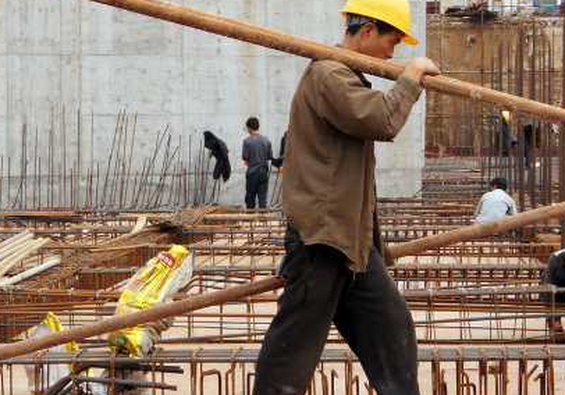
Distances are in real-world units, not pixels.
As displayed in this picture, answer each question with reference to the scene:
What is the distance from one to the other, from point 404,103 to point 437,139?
4848 centimetres

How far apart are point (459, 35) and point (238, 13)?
2252 centimetres

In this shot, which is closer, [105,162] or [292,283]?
[292,283]

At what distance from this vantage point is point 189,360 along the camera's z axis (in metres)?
9.71

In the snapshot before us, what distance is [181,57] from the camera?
33026mm

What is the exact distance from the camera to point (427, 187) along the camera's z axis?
3370 centimetres

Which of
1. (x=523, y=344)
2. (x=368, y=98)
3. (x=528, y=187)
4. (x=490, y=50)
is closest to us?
(x=368, y=98)

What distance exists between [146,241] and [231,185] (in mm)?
14370

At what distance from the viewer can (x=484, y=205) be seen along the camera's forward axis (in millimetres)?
18687

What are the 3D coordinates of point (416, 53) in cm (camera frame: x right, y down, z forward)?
(241, -258, 3592)

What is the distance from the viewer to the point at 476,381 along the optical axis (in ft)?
37.8

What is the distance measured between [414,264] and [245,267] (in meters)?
1.68

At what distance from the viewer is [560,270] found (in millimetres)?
12567

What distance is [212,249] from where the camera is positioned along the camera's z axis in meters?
17.3

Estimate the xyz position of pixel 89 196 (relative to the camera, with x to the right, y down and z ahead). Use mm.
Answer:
(-3006, -11, 31316)

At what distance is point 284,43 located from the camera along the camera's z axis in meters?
6.78

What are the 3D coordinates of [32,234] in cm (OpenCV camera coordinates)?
(-225, 33, 1809)

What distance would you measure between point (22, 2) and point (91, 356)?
22582mm

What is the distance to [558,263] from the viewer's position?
500 inches

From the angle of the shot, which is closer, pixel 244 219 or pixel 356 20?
pixel 356 20

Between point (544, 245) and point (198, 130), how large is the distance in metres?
16.0

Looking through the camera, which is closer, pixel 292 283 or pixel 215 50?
pixel 292 283

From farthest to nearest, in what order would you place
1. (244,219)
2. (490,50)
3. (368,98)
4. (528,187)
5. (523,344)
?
(490,50), (528,187), (244,219), (523,344), (368,98)
